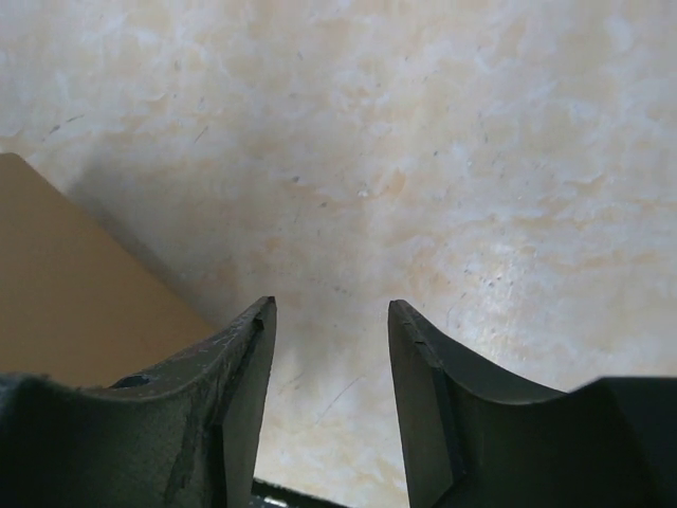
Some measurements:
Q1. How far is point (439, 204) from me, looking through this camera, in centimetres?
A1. Depth: 31.9 centimetres.

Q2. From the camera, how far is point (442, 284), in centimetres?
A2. Somewhere near 32.4 centimetres.

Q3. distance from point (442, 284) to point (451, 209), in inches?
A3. Somewhere around 2.3 inches.

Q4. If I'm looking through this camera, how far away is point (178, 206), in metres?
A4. It's about 0.354 metres away.

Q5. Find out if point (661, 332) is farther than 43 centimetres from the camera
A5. No

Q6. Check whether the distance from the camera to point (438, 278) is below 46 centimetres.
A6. Yes

